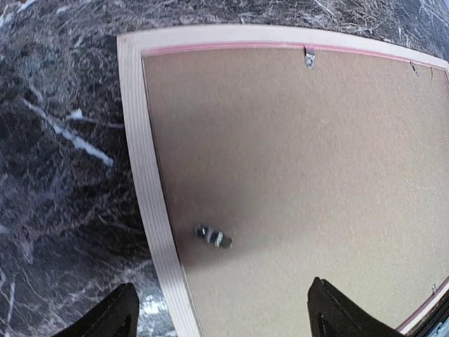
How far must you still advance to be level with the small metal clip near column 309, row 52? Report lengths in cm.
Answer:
13.1cm
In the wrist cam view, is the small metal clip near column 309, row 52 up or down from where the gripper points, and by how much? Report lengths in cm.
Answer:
up by 10.4cm
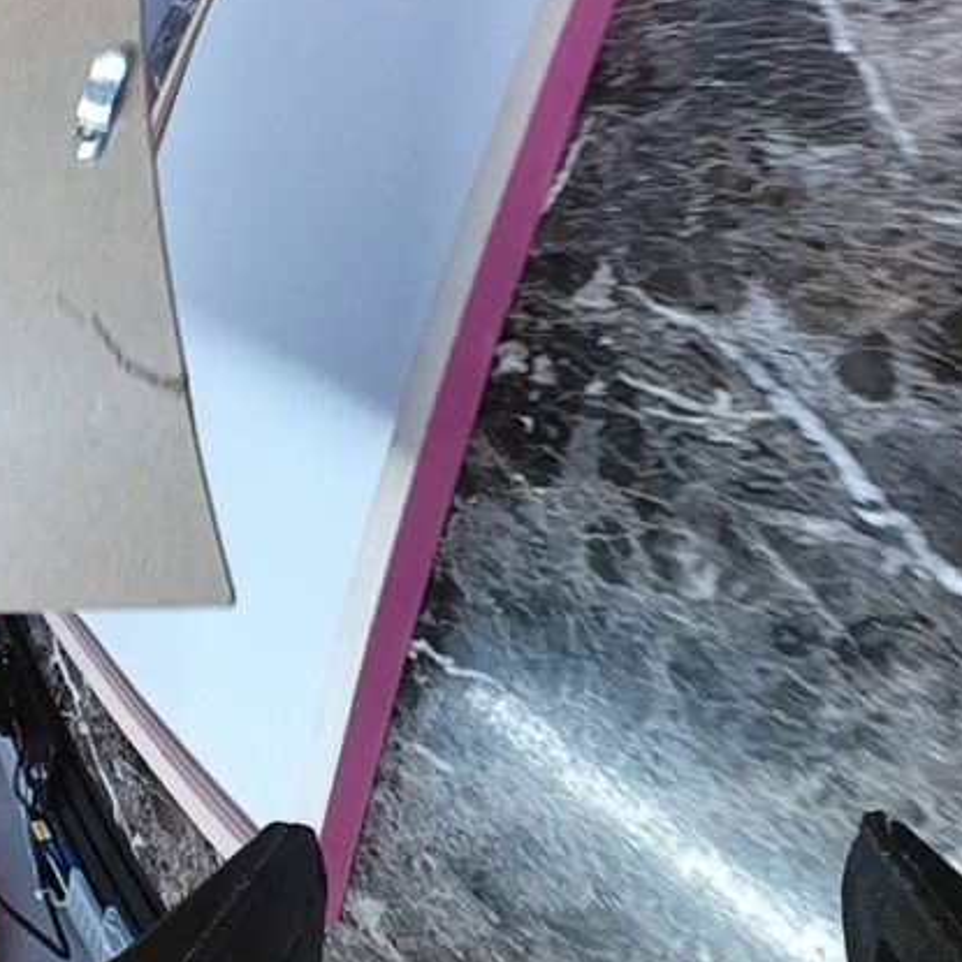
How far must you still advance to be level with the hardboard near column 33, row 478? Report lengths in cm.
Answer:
8.6cm
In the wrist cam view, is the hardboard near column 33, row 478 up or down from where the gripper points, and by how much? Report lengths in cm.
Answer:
up by 1.3cm
